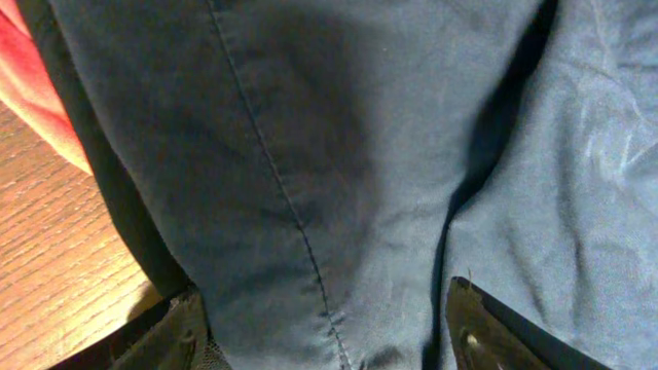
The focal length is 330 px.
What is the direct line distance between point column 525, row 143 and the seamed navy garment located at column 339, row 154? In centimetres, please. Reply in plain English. Roughly 7 centimeters in a straight line.
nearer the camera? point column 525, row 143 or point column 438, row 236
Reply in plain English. Point column 525, row 143 sits closer.
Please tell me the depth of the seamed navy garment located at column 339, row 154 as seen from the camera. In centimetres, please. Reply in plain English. Roughly 12 centimeters from the viewpoint.
